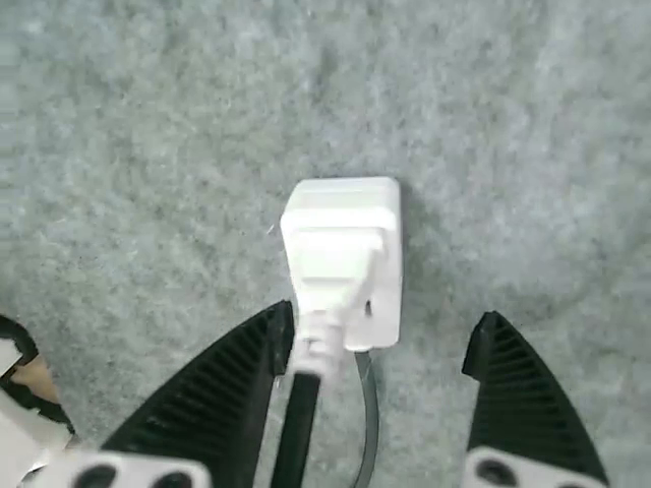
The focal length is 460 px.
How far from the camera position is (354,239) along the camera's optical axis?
0.381 feet

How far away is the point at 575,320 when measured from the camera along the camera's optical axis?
0.14 m

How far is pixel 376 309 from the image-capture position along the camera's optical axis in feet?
0.42

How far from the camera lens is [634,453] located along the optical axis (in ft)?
0.54

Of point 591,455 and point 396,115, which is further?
point 396,115

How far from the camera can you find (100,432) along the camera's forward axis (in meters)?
0.22

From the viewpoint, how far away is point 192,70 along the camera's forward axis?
12.3 cm

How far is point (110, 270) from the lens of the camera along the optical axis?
167mm

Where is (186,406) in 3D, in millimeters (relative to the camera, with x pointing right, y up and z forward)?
(-29, -31, 89)

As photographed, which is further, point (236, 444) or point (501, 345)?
point (501, 345)

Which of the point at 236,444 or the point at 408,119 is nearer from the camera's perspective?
the point at 236,444

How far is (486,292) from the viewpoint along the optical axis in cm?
14.1

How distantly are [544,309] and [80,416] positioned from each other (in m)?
0.21

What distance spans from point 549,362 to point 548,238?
4.7cm

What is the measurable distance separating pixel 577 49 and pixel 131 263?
0.15 meters

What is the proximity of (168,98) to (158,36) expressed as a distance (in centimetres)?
1.6

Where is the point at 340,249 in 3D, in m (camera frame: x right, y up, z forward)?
(0.001, -0.001, 0.116)

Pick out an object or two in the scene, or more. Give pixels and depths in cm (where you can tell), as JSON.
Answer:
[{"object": "black cord", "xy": [301, 406]}, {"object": "plug", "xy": [331, 258], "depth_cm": 11.6}, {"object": "white outlet block", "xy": [345, 193], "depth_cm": 12.1}]
